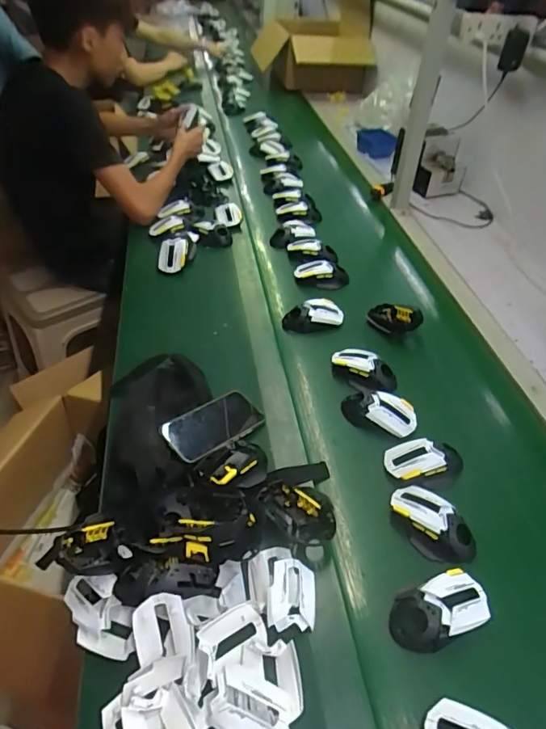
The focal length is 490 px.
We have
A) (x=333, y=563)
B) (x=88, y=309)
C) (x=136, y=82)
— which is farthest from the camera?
(x=136, y=82)

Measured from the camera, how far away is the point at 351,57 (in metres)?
1.81

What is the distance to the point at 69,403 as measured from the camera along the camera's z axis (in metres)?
0.97

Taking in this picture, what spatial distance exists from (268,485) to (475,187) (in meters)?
1.11

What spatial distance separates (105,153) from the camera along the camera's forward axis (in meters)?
1.23

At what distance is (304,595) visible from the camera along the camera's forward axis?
0.58m

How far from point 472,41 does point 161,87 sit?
4.197 ft

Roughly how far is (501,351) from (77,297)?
3.673ft

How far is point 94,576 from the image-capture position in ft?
1.93

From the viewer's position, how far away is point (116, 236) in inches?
54.95

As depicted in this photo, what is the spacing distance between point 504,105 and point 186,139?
2.541 ft

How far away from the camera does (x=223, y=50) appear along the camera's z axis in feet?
7.44

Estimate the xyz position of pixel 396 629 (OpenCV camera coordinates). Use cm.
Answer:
(14.1, 30.2, 56.5)

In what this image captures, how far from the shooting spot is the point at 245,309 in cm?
98.7

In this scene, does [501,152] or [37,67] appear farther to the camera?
[501,152]

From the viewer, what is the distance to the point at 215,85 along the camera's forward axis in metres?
2.13

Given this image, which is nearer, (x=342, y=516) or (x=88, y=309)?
(x=342, y=516)

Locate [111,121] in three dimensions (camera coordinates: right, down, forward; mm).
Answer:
(-481, -724, 1477)

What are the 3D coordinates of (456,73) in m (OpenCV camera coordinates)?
(0.414, -0.655, 1.116)

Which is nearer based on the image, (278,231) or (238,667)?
(238,667)

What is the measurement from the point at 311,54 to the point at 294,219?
933 millimetres

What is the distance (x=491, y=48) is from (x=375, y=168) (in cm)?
52.9

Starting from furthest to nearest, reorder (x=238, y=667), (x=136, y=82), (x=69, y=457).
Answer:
(x=136, y=82) > (x=69, y=457) > (x=238, y=667)
